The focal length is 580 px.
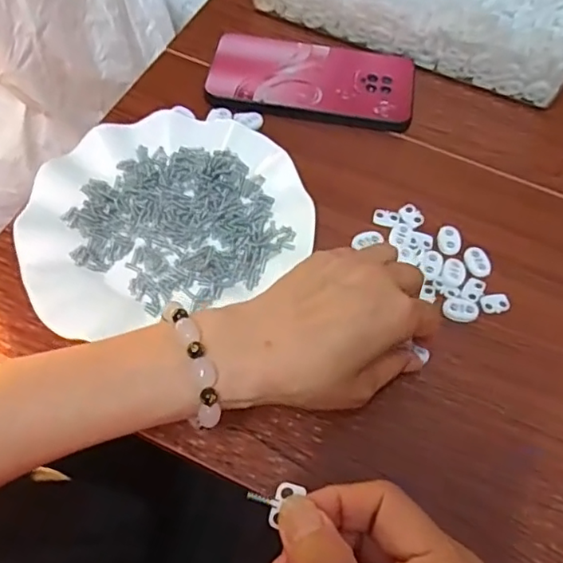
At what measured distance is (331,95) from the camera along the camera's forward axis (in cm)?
45.7

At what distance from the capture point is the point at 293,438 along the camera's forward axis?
339mm

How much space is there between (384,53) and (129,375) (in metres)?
0.37

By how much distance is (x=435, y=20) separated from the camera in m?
0.46

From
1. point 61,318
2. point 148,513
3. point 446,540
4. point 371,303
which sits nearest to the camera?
point 446,540

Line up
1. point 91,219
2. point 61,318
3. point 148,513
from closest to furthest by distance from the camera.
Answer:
1. point 61,318
2. point 91,219
3. point 148,513

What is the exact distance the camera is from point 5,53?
63.3cm

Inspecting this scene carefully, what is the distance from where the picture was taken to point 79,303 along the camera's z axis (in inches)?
13.86

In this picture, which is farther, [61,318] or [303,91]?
[303,91]

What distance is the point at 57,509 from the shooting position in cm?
42.4

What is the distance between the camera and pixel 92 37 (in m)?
0.69

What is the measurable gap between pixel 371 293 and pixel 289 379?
5.8 cm

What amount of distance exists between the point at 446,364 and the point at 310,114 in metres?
0.22

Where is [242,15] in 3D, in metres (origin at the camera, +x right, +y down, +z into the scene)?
(-0.036, -0.241, 0.526)

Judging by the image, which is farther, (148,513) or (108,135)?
(148,513)

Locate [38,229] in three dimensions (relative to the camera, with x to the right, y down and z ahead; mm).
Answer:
(-156, -34, 372)

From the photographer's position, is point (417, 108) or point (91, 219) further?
point (417, 108)

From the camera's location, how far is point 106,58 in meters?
0.71

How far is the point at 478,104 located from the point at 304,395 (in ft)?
1.08

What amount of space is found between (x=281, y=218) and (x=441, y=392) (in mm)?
153

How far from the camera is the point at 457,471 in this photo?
0.34 m

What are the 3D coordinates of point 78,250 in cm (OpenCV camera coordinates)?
(-13.3, -2.0, 37.8)

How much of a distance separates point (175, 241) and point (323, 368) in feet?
0.53
